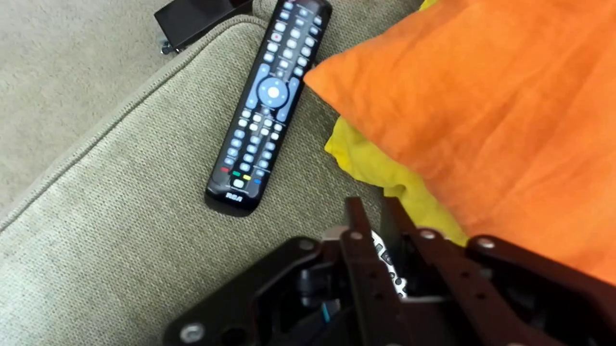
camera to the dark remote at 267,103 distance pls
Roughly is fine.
Somewhere near 32 cm.
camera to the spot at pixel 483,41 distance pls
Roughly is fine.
Somewhere near 18 cm.
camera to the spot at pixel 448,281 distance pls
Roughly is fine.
Somewhere near 9 cm.
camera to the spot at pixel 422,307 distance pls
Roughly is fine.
Somewhere near 9 cm.
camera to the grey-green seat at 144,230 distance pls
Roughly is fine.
Somewhere near 32 cm.
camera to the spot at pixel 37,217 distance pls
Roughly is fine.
Somewhere near 32 cm.
